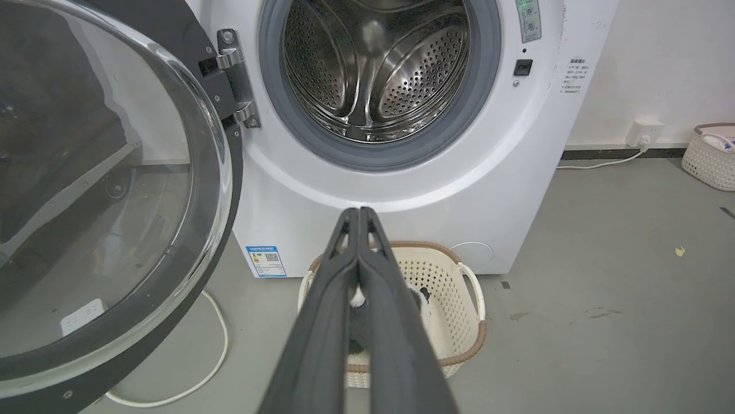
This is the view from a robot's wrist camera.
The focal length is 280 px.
Question: Depth of the basket @ (434,271) from the viewer?
A: 113.2cm
B: 58.2cm
Answer: B: 58.2cm

Question: How wide does the hand have to open to take the wall socket @ (646,127)?
A: 10.5cm
B: 4.2cm
C: 6.6cm
Answer: A: 10.5cm

Question: How far off is the wall socket @ (646,127) from whoever took this picture?
A: 579.0cm
B: 93.6cm
C: 171.8cm
D: 315.4cm
Answer: B: 93.6cm

